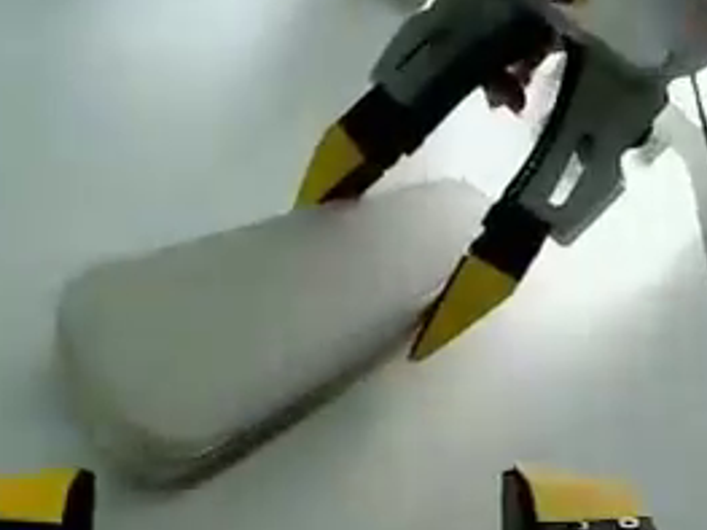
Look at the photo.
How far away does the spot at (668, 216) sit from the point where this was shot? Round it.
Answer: About 0.76 meters from the camera.
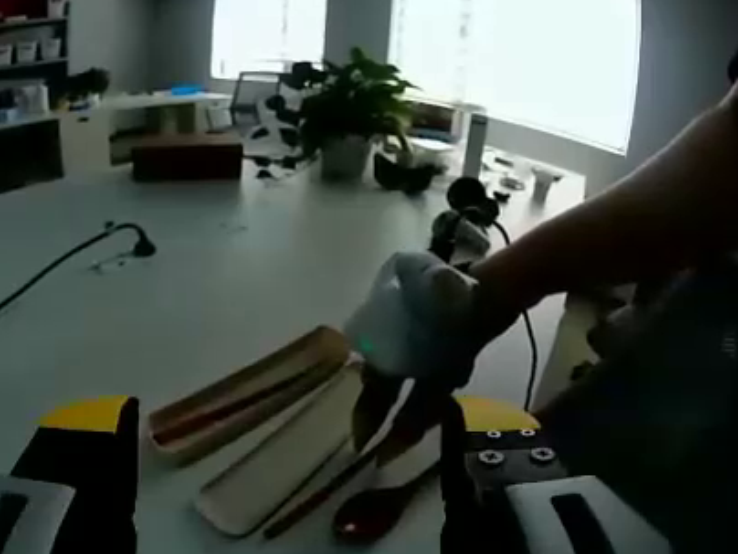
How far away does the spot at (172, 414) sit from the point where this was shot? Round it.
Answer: About 0.31 meters from the camera.
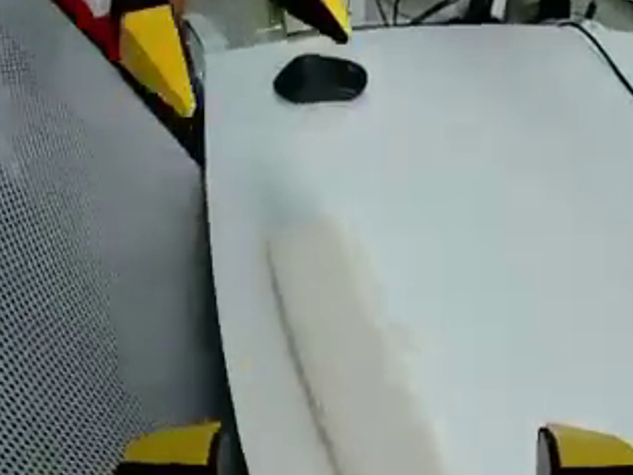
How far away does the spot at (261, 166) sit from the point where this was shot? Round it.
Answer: About 0.39 meters from the camera.
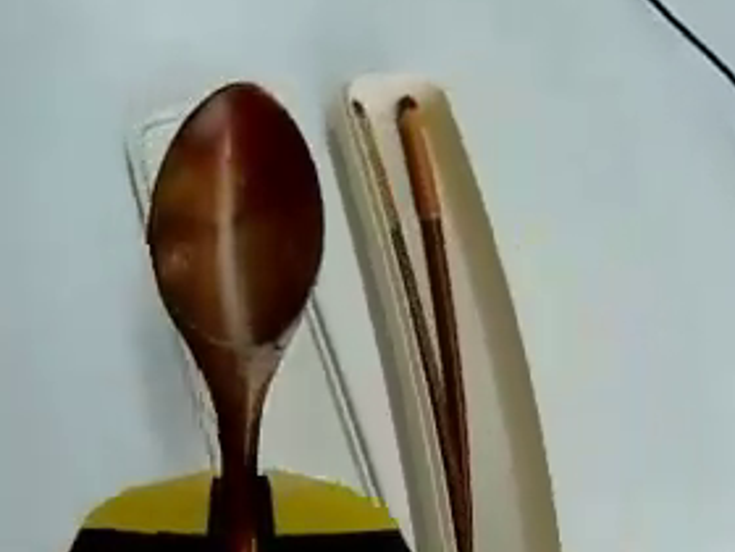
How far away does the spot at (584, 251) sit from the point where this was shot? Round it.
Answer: About 0.28 meters from the camera.
